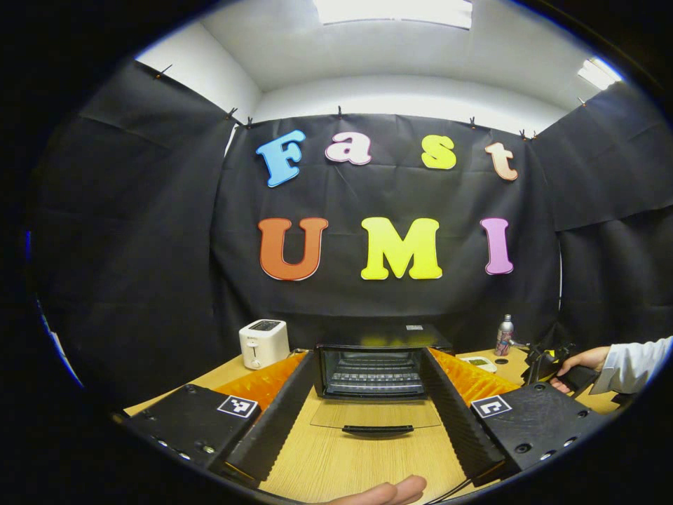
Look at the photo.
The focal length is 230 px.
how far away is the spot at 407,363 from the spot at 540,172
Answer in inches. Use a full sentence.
From the spot at 540,172 to the spot at 407,363 it is 53.8 inches.
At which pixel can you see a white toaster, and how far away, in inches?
263,344, 23.7 inches
